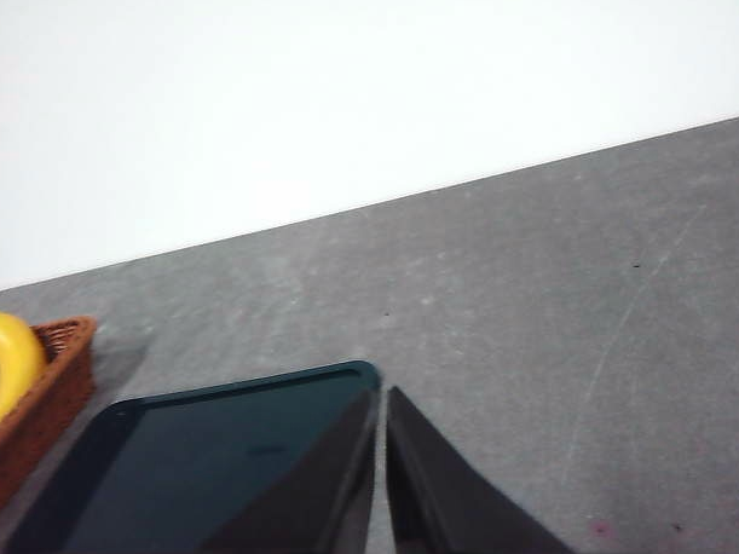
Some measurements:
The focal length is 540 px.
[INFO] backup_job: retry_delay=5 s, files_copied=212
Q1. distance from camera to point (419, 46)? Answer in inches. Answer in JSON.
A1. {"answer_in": 25.7}

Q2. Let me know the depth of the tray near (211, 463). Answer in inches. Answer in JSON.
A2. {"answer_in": 16.1}

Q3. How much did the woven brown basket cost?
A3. I can't tell the basket's price from a photo.

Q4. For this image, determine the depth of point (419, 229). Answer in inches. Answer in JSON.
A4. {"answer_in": 25.7}

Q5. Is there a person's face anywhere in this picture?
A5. No, there's no face in the picture.

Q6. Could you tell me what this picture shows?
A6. A gripper's dark fingers are over a mottled grey surface with a dark rectangular tray, a brown woven basket holding something yellow, and a plain white background.

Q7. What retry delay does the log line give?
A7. The retry delay is 5 s.

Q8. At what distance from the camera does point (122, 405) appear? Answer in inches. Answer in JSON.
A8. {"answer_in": 19.9}

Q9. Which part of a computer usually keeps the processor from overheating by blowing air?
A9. A cooling fan

